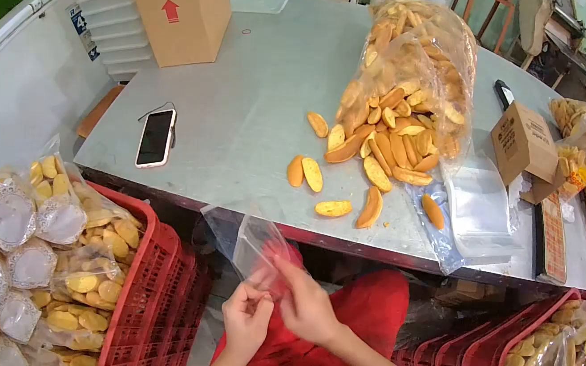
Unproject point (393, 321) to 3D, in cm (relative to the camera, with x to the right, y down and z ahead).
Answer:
(22.3, 29.7, 51.2)

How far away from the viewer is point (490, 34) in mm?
2191

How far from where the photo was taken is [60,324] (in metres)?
0.32

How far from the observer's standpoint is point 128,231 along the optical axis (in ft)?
1.48

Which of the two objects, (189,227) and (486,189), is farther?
(189,227)

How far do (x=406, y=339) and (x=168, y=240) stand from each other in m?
0.90

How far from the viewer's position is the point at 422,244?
1.638 feet

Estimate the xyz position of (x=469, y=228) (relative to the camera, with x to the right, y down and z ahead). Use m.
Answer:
(0.394, 0.096, 0.511)

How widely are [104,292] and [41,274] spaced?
0.440 feet

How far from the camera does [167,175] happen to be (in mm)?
570

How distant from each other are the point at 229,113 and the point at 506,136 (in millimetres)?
766

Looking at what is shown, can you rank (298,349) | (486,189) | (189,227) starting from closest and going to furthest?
(298,349) → (486,189) → (189,227)

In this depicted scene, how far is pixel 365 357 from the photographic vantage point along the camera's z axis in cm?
31.5

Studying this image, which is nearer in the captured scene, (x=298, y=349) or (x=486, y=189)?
(x=298, y=349)

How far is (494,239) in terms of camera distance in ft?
1.64

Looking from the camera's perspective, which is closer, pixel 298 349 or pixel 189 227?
pixel 298 349

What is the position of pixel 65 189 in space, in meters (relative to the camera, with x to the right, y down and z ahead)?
(-0.415, 0.006, 0.372)

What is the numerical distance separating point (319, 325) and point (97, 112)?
1122 mm

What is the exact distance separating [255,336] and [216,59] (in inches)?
30.53

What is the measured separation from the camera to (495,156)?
2.112ft

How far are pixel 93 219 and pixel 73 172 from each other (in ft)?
0.61

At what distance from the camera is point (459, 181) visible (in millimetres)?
545

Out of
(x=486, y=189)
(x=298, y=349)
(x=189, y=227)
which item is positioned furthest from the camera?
(x=189, y=227)
